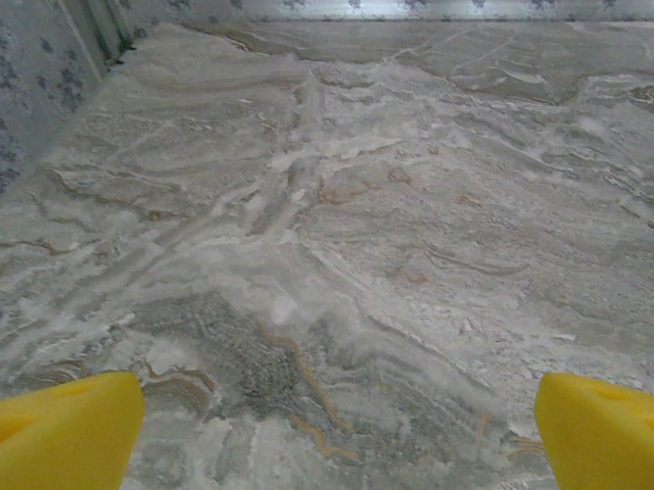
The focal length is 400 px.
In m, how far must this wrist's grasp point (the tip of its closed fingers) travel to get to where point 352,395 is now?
0.072

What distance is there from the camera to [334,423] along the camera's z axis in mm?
153

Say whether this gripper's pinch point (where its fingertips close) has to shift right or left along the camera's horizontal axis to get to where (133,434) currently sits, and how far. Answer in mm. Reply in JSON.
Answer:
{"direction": "left", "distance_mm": 47}

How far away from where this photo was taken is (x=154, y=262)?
0.677ft

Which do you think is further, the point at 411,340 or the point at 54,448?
the point at 411,340

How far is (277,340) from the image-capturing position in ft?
0.577

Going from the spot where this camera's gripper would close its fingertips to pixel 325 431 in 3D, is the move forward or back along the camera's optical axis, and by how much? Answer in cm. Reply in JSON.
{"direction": "forward", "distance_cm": 5.9}

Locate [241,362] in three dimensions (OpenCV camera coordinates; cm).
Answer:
(-3.8, 5.0, 17.0)

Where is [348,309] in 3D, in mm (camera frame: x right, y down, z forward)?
(8, 29, 184)

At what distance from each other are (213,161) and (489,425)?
0.212 m

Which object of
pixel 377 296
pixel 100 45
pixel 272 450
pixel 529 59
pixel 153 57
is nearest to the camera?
pixel 272 450

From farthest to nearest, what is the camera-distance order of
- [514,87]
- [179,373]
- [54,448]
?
1. [514,87]
2. [179,373]
3. [54,448]

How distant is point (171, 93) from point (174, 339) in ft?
0.718

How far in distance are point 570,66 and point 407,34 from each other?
0.140 meters

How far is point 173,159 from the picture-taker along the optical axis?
0.854ft

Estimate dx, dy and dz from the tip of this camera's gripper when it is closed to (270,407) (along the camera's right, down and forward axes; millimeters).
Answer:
(-26, 29, 65)

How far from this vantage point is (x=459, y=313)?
18.1cm

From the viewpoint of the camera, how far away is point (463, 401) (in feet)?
0.513

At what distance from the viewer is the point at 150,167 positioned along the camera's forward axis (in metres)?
0.256

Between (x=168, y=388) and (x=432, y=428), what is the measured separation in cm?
10.7

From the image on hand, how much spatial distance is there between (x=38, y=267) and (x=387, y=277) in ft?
0.594

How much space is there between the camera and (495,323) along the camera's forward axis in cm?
17.7

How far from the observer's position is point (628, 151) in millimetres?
248

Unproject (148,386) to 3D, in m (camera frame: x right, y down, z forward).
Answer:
(-0.076, 0.058, 0.165)

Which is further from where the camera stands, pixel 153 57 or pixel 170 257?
pixel 153 57

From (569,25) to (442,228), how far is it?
29.1 centimetres

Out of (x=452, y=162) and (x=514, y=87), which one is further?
(x=514, y=87)
